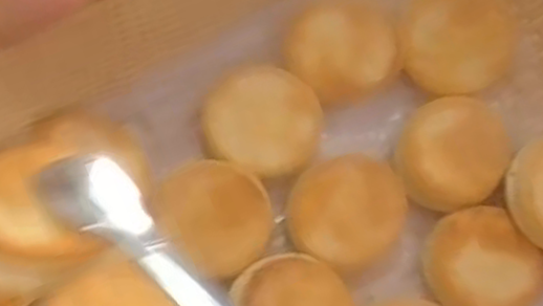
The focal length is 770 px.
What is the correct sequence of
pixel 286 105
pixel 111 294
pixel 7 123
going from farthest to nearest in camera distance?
pixel 286 105 > pixel 7 123 > pixel 111 294

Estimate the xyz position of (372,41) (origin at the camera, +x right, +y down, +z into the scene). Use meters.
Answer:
(0.088, -0.097, 0.664)

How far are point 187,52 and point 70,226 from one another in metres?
0.267

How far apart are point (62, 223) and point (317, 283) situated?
244 mm

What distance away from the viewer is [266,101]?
2.127 feet

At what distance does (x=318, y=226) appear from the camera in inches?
25.23

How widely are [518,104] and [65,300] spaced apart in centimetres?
45.4

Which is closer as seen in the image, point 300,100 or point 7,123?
point 7,123

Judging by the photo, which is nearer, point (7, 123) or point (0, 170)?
point (0, 170)

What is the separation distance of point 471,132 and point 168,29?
0.278m

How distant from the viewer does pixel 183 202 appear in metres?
0.604

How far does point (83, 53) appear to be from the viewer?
0.574 metres

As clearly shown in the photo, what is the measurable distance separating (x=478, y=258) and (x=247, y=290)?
201mm

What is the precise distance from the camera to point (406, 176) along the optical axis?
65.9cm

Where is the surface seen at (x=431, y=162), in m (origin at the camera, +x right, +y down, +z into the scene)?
(0.138, 0.009, 0.658)

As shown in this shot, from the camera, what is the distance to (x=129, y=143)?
622 millimetres

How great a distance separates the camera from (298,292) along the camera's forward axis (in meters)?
0.602

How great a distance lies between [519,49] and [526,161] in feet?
0.359

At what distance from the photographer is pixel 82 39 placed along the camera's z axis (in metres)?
0.563

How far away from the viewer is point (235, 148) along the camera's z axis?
64.7cm

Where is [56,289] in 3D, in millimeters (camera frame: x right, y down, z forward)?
(-117, 74, 420)

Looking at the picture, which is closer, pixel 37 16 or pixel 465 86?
pixel 37 16

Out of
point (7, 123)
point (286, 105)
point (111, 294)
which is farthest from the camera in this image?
point (286, 105)
